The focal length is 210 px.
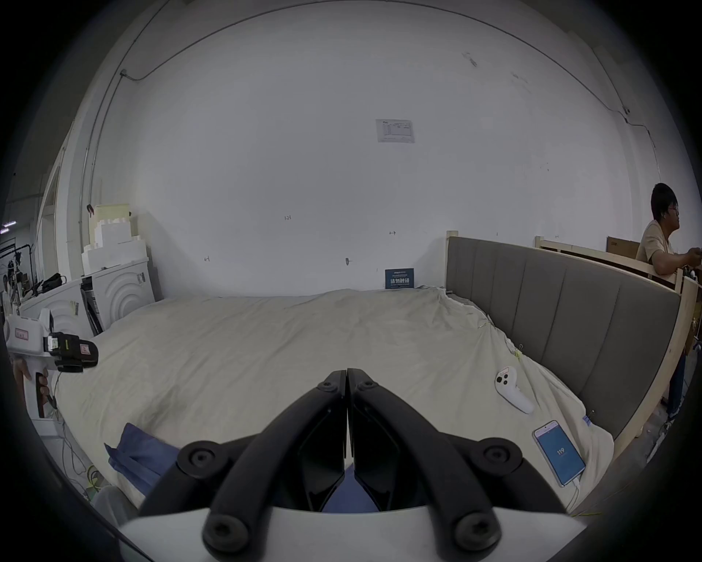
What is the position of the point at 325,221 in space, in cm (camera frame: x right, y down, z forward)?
(-14.9, -34.4, 116.2)

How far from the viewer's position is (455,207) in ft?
3.67

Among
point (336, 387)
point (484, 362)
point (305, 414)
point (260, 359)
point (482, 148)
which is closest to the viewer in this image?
point (305, 414)

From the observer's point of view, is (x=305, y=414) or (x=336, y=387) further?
(x=336, y=387)

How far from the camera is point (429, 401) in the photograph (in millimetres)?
381

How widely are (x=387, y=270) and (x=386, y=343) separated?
659 mm

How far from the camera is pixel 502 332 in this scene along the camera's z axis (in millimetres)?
529

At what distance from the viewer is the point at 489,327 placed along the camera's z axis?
0.59 metres

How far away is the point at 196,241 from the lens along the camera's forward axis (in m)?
1.19

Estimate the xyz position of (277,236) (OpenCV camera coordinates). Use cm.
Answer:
(-44.3, -27.3, 118.3)

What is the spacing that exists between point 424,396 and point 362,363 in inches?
7.79

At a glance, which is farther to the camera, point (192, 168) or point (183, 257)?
point (183, 257)

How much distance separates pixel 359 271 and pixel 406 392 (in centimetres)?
86.9

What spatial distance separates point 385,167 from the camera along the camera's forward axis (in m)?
1.08

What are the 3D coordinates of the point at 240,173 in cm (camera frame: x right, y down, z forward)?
(-70.0, -68.6, 108.3)

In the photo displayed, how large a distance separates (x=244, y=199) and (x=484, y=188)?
1526mm

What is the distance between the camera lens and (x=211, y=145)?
40.21 inches

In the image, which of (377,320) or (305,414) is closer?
(305,414)

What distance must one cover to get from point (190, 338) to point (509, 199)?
1.95 m

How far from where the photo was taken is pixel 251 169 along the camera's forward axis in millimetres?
1079

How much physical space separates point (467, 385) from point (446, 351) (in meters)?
0.15

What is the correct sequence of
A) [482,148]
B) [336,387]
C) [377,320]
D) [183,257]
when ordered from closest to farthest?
[336,387]
[377,320]
[482,148]
[183,257]

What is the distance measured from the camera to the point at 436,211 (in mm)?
1132
